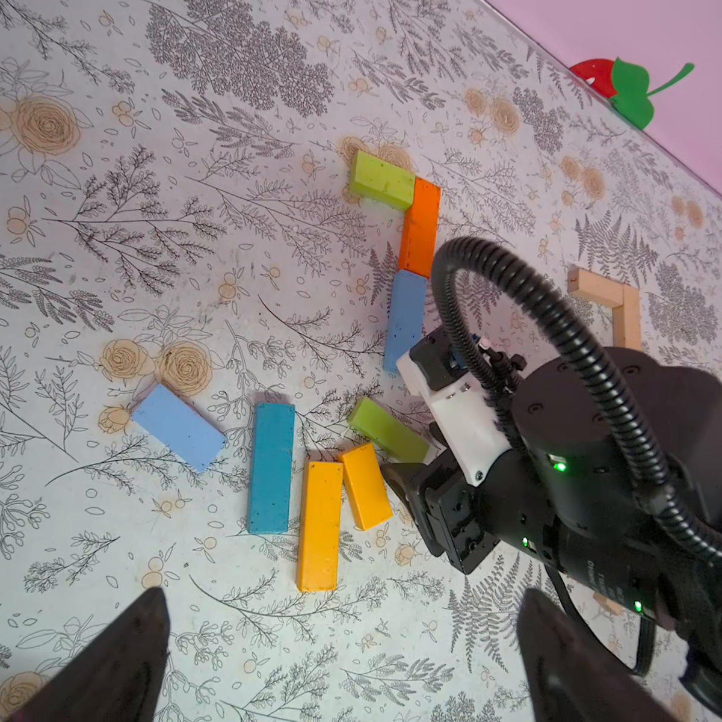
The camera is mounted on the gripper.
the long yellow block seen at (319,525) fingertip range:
9 in
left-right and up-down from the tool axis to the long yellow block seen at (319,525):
left: 1 in / down: 6 in
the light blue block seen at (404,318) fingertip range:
11 in
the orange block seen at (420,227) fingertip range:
13 in
